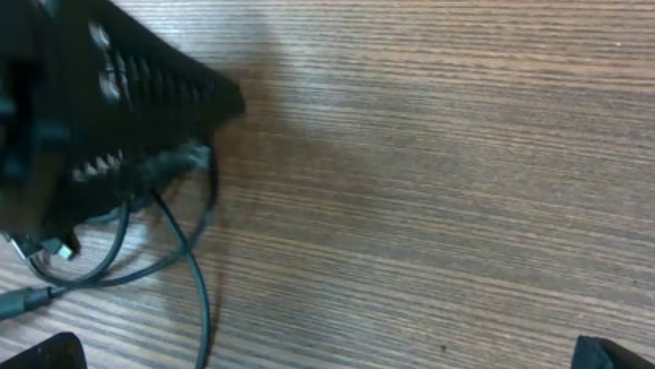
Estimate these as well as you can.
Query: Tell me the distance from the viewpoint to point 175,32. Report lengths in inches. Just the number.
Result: 11.0
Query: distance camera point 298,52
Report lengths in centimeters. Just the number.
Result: 25.1
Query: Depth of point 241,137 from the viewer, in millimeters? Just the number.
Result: 251
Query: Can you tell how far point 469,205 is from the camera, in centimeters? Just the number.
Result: 21.0
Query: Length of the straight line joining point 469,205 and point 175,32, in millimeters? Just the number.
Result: 182
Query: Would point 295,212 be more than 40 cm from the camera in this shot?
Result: no
